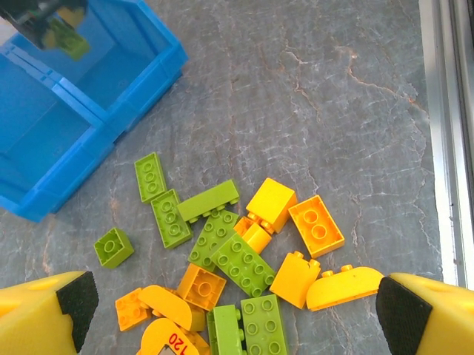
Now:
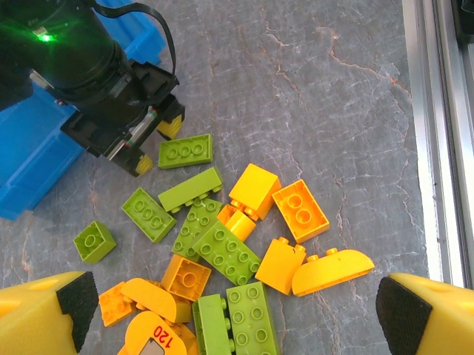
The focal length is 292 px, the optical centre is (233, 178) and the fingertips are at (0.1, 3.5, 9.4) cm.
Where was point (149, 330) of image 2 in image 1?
[165, 337]
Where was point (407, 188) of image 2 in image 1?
[424, 208]
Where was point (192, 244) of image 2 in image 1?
[210, 254]
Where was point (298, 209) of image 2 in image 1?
[314, 224]
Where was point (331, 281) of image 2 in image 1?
[345, 297]
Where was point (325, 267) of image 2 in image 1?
[339, 283]
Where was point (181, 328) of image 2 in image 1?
[194, 336]
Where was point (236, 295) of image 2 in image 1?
[251, 307]
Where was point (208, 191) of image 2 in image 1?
[225, 203]
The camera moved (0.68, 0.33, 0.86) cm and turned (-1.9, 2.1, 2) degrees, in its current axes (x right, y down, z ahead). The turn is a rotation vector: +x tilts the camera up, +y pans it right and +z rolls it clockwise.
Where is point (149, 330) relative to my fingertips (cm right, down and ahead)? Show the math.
Match in image 1: (165, 337)
Lens distortion: small
Corrected for the turn = (165, 337) rotated by (1.9, -2.1, -2) degrees = (160, 328)
Parallax in x = 160 - 149 = 11 px
Pixels from centre = 160 - 233 = -73 px
Depth = (focal length * move right - pixels from centre * move ahead) / parallax = (292 * 0.68 - (-73) * 0.86) / 11 = (198.56 - (-62.78)) / 11 = 261.34 / 11 = 23.8 cm
Right of the camera = (x - centre x) * depth / focal length = (149 - 233) * 23.8 / 292 = -6.8 cm
Down from the camera = (y - centre y) * depth / focal length = (330 - 178) * 23.8 / 292 = 12.4 cm
Offset = (right, down, depth) - fingertips = (-6.8, 12.4, 23.8) - (0.1, 3.5, 9.4) = (-6.9, 8.9, 14.4) cm
Would closing now pinch that exact spot? no
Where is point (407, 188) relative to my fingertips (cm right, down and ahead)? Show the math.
Match in image 1: (424, 208)
Lens distortion: small
Corrected for the turn = (424, 208) rotated by (1.9, -2.1, -2) degrees = (409, 191)
Parallax in y = 191 - 188 = 3 px, too small to triangulate
Estimated depth ≈ 25.9 cm
Right of the camera ≈ 15.6 cm
Down from the camera ≈ 1.0 cm
Offset = (right, down, depth) - fingertips = (15.6, 1.0, 25.9) - (0.1, 3.5, 9.4) = (15.5, -2.5, 16.5) cm
Would closing now pinch that exact spot? no
